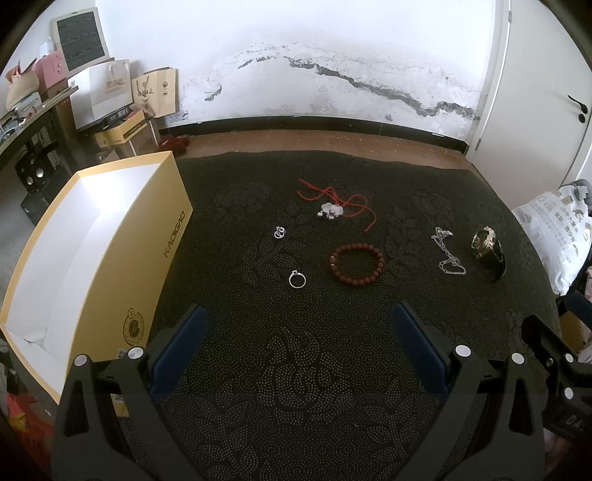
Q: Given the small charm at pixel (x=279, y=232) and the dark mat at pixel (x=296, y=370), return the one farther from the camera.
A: The small charm.
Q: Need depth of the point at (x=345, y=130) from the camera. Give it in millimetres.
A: 1467 millimetres.
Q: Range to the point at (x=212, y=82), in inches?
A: 46.5 inches.
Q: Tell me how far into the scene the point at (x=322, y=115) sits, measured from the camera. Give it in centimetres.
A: 139.6 centimetres.
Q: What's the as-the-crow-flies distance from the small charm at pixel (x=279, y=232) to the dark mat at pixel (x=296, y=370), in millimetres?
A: 175 millimetres.
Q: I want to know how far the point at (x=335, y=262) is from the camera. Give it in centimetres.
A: 26.8 centimetres.
